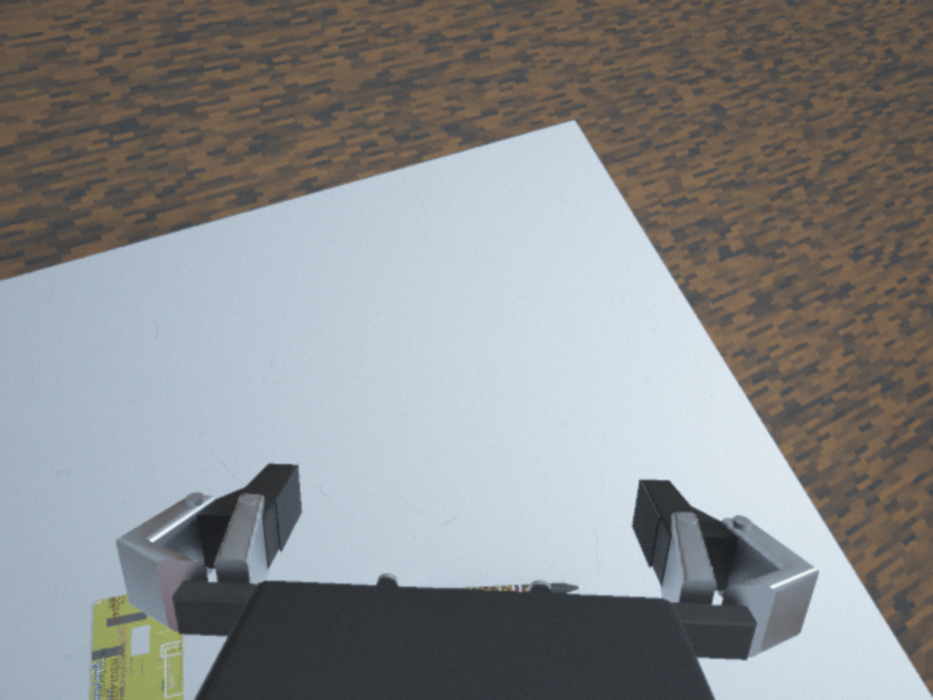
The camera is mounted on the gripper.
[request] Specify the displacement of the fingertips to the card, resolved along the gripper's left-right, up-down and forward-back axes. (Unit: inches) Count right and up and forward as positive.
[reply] -8.6, -8.0, +4.4
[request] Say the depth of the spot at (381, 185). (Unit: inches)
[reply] 19.8
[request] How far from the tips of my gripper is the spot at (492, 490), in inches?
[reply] 10.2
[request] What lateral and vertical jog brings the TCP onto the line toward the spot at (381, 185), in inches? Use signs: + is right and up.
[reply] -3.5, +3.2
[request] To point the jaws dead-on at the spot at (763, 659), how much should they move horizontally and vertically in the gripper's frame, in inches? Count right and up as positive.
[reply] +8.8, -10.2
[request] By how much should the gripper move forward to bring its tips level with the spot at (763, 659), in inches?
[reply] 6.7
